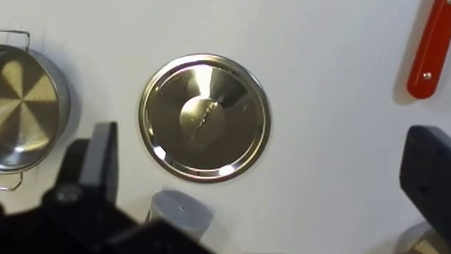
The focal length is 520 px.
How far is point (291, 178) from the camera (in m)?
0.392
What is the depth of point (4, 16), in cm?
42.3
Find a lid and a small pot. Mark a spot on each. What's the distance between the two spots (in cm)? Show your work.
Lid: at (205, 110), depth ≈ 39.5 cm
Small pot: at (6, 93), depth ≈ 42.2 cm
Gap across the image ≈ 15.9 cm
Depth gap = 42.2 − 39.5 = 2.7 cm
Distance = √(gap across the image² + depth gap²) = √(15.9² + 2.7²) = 16.1 cm
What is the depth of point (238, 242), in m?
0.408
